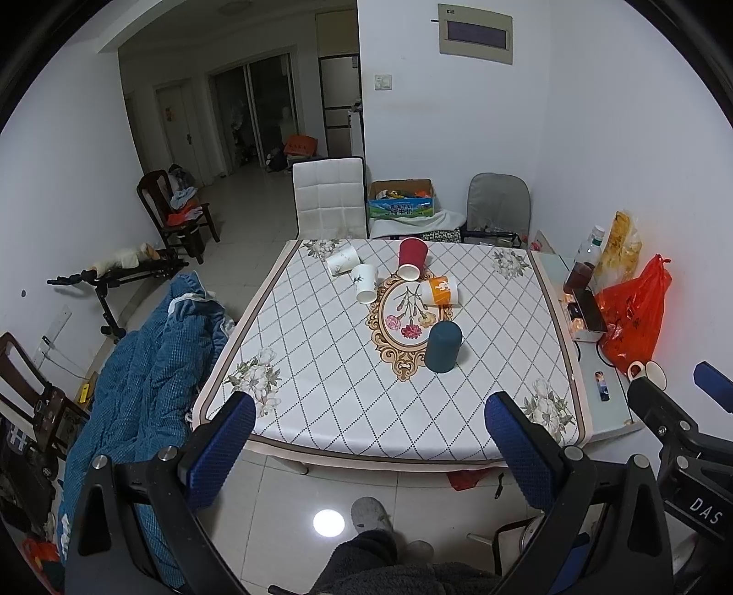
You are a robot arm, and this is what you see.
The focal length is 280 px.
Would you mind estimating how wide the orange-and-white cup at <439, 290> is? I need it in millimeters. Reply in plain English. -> The breadth of the orange-and-white cup at <439, 290> is about 96 mm.
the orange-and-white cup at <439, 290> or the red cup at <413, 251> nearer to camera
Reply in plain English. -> Checking the orange-and-white cup at <439, 290> against the red cup at <413, 251>, the one with less depth is the orange-and-white cup.
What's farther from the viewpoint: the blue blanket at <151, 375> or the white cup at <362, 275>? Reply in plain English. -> Comparing the white cup at <362, 275> and the blue blanket at <151, 375>, the more distant object is the blue blanket.
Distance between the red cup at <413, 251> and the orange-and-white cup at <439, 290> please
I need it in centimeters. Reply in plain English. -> The straight-line distance between the red cup at <413, 251> and the orange-and-white cup at <439, 290> is 17.3 cm.
